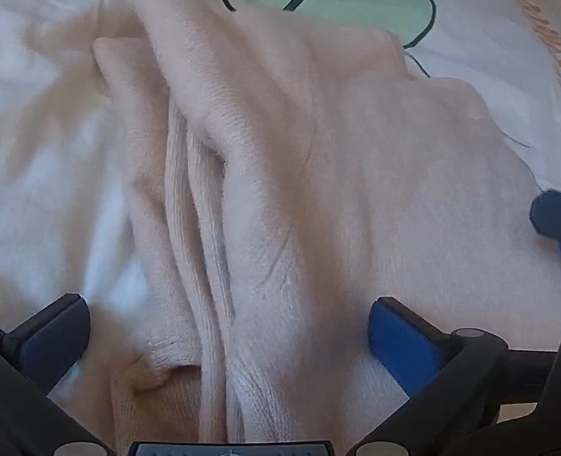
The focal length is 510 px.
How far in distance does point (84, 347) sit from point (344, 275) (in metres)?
0.079

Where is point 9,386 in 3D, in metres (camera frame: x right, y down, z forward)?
(-0.044, 0.027, 0.074)

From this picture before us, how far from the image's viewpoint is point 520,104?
38.2 cm

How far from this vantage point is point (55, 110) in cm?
15.7

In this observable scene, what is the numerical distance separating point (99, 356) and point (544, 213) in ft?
0.540

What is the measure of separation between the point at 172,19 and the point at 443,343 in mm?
133

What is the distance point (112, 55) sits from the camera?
0.580 feet

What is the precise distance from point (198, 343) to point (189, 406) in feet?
0.058

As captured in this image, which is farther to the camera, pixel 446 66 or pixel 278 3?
pixel 446 66

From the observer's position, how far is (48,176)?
14.6 cm

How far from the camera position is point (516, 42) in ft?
1.585

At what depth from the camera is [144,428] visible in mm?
127

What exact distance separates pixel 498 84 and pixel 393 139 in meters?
0.226

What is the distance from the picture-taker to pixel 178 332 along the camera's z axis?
0.448ft

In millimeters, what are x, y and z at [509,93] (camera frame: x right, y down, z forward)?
(189, -104, 376)

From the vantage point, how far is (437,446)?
0.069m

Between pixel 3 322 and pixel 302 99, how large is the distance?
0.418ft

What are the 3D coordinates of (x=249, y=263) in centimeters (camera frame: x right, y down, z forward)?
(-0.9, 1.0, 14.4)

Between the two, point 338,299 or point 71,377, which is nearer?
point 71,377

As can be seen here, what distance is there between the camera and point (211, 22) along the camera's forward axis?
17.2cm

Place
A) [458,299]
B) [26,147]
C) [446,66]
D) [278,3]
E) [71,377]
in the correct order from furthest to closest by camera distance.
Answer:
[446,66]
[278,3]
[458,299]
[26,147]
[71,377]

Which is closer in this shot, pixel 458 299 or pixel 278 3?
pixel 458 299

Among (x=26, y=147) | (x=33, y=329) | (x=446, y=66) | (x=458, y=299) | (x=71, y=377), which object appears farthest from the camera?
(x=446, y=66)
